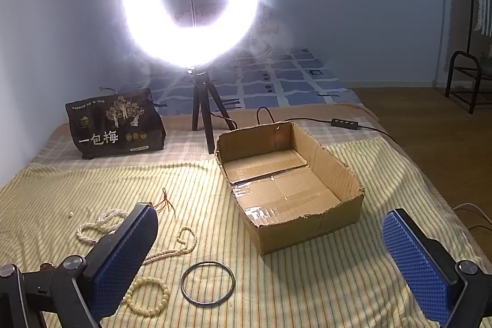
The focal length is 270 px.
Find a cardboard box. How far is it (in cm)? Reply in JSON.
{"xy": [293, 191], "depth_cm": 45.7}
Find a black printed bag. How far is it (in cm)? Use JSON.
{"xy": [124, 124], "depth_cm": 57.3}
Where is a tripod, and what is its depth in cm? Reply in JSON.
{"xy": [205, 88], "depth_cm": 59.9}
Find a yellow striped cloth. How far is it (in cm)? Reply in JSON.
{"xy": [318, 315], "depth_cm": 25.5}
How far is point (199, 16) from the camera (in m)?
0.52
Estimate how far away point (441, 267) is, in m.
0.06
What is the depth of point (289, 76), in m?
1.19
